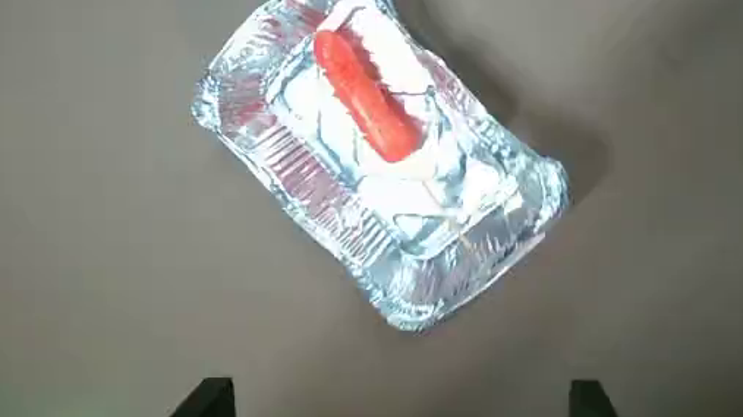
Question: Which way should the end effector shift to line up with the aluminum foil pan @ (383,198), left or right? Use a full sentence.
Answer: Relative to my fingers, the aluminum foil pan @ (383,198) is on my left.

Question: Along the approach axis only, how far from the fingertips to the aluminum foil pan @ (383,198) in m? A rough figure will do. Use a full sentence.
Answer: The remaining forward travel before the fingers are even with the aluminum foil pan @ (383,198) is 0.26 m.

